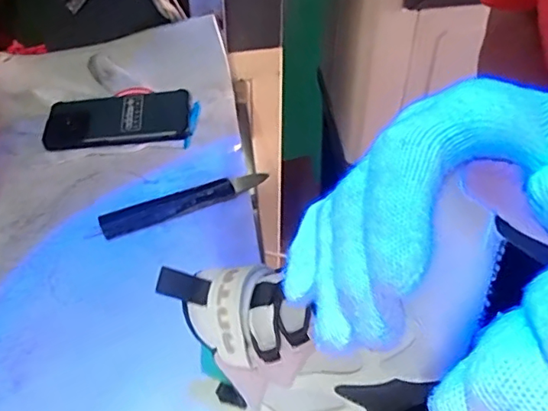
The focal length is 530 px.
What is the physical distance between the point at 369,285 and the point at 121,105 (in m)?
0.475

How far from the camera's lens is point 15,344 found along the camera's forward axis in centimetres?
38.8

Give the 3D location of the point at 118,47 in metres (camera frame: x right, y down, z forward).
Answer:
(-0.190, -0.194, 0.630)

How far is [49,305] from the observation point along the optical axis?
1.373ft

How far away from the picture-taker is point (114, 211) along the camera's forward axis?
0.482 meters

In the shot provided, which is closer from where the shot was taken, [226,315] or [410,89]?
[226,315]

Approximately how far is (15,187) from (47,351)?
21.7 cm

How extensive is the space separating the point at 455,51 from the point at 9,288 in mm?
673

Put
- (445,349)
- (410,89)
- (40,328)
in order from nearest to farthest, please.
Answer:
(445,349) < (40,328) < (410,89)

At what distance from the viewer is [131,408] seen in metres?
0.359

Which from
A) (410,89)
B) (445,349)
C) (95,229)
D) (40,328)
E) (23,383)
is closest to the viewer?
(445,349)

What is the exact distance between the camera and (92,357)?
1.271 ft

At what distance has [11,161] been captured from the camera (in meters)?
0.551

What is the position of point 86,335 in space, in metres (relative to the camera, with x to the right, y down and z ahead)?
(-0.147, 0.103, 0.400)

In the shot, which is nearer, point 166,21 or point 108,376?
point 108,376

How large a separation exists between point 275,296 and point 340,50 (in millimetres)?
723

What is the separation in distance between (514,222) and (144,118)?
1.523 ft

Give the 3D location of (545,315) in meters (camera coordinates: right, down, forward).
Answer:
(0.069, 0.029, 0.153)

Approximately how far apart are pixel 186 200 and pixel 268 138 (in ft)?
1.031

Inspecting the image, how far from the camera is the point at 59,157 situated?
0.556 m

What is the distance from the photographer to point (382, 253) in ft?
0.613

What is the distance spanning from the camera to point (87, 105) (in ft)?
1.990
